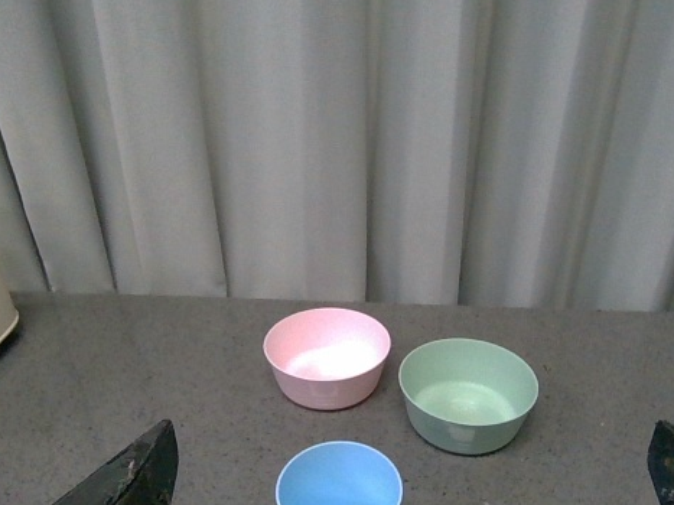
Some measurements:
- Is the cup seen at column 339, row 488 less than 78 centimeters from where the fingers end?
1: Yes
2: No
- 1
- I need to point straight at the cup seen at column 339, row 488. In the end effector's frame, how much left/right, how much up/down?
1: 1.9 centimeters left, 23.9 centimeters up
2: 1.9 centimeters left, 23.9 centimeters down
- 2
